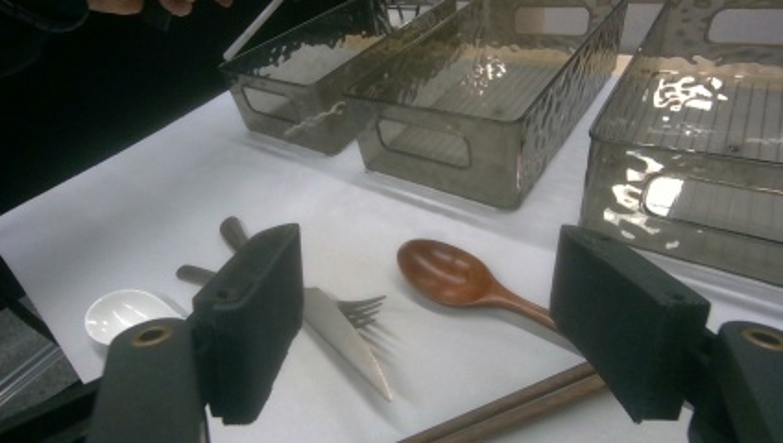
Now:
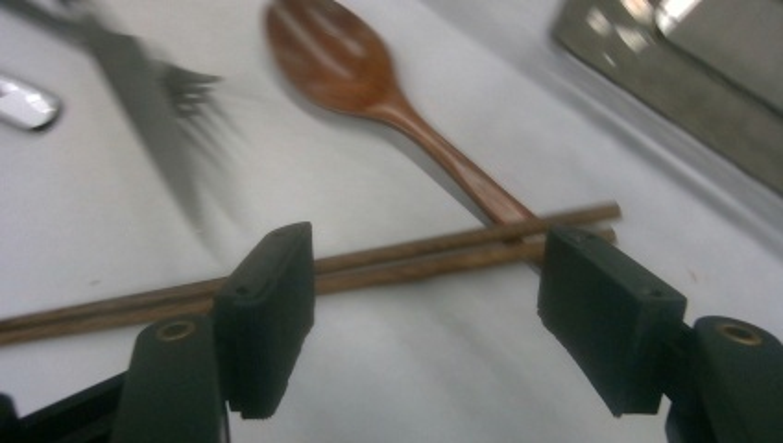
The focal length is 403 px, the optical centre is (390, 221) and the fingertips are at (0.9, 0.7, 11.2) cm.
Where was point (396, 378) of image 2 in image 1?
out of view
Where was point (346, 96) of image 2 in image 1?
[464, 294]
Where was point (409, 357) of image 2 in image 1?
out of view
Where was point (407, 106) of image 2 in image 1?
[505, 291]
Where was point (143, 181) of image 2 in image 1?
[331, 380]
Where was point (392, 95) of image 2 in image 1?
[493, 287]
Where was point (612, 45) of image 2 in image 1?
[625, 226]
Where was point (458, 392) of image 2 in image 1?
out of view
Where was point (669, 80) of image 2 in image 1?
[676, 238]
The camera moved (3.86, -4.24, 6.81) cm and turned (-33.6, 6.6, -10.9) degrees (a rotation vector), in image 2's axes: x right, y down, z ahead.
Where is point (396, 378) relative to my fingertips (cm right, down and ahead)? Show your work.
In image 1: out of view, so can't triangulate
Estimated depth ≈ 14.8 cm
Right of the camera = (x − centre x) × depth / focal length = (396 − 390) × 14.8 / 403 = 0.2 cm
Down from the camera = (y − centre y) × depth / focal length = (378 − 221) × 14.8 / 403 = 5.8 cm
From the fingertips = (right, down, depth) − fingertips = (0.2, 5.8, 14.8) − (0.9, 0.7, 11.2) = (-0.7, 5.1, 3.6) cm
Between the fingers? no
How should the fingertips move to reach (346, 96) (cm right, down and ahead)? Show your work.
In image 1: (464, 294)
Lens distortion: small
Corrected for the turn = (464, 294) rotated by (33.6, -6.6, 10.9) degrees = (427, 59)
Disparity in x = 427 − 346 = 81 px
Pixels from centre = 427 − 390 = 37 px
Depth = (focal length × move right − pixels from centre × move ahead) / disparity = (403 × 3.86 − 37 × 6.81) / 81 = (1555.58 − 251.97) / 81 = 1303.61 / 81 = 16.1 cm
Right of the camera = (x − centre x) × depth / focal length = (346 − 390) × 16.1 / 403 = -1.8 cm
Down from the camera = (y − centre y) × depth / focal length = (96 − 221) × 16.1 / 403 = -5.0 cm
From the fingertips = (right, down, depth) − fingertips = (-1.8, -5.0, 16.1) − (0.9, 0.7, 11.2) = (-2.7, -5.7, 4.9) cm
Between the fingers? no
